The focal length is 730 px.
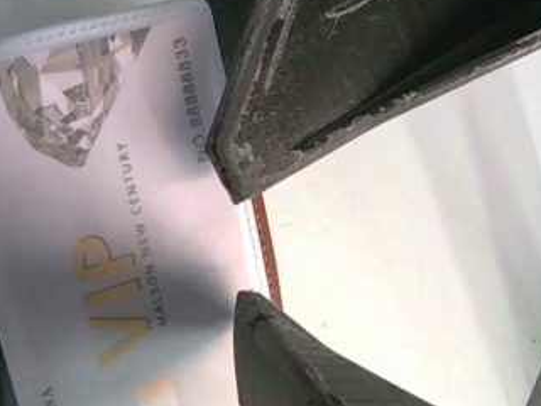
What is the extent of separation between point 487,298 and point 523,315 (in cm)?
4.6

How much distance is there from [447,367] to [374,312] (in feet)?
0.206

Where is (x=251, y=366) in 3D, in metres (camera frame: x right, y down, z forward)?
(-0.004, 0.028, 0.127)

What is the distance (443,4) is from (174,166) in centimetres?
5.8

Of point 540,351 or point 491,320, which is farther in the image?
point 540,351

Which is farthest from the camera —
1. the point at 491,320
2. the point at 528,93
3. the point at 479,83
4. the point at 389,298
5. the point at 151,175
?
the point at 528,93

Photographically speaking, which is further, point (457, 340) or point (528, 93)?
point (528, 93)

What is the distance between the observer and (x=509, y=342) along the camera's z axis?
1.254 ft

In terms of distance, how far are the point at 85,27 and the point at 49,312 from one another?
0.176 feet

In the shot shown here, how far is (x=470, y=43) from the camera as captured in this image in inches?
5.78

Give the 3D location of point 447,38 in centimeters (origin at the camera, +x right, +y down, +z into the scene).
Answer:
(3.2, -3.1, 14.6)

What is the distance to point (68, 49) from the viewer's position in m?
0.130

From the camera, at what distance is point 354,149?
28.1 cm

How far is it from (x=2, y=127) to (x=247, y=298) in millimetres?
56

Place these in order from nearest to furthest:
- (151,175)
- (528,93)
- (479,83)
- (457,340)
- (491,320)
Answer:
(151,175) < (457,340) < (491,320) < (479,83) < (528,93)

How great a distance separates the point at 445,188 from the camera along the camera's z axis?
342 mm

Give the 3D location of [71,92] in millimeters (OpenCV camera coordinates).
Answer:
(-37, -21, 130)

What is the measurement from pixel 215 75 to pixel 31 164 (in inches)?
1.61

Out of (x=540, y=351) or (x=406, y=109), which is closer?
(x=406, y=109)

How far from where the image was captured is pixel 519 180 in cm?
42.3

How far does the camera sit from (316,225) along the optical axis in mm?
253

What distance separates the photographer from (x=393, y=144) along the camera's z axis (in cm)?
30.6

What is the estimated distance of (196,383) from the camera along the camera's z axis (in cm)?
14.7
